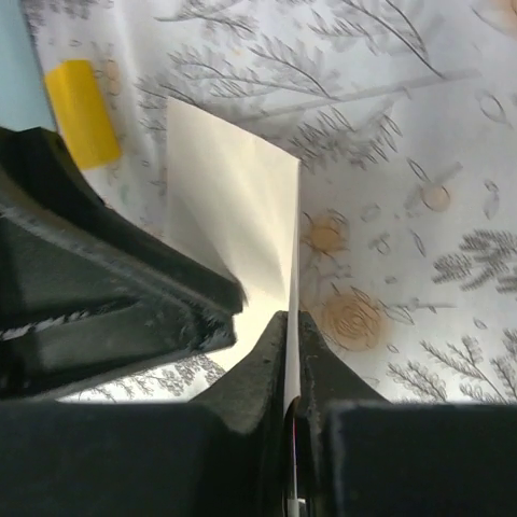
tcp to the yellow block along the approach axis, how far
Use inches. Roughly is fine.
5in
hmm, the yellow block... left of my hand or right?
Left
